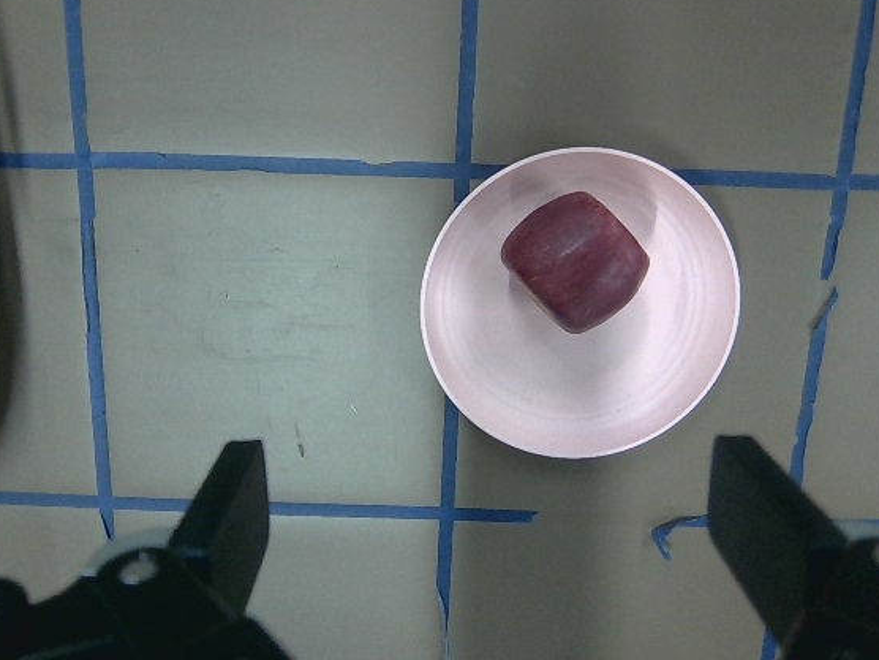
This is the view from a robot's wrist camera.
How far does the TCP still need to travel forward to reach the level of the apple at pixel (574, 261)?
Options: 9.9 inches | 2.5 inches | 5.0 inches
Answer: 9.9 inches
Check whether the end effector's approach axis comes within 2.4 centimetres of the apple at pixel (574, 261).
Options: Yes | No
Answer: No
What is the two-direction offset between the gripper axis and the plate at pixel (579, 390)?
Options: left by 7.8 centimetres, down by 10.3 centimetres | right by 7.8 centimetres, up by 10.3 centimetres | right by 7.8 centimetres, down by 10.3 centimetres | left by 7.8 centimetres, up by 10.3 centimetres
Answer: right by 7.8 centimetres, down by 10.3 centimetres
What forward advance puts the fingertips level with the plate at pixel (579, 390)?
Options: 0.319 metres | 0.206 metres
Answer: 0.319 metres
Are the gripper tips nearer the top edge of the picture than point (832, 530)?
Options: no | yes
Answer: yes
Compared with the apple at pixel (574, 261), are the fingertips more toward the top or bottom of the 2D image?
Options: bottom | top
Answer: bottom
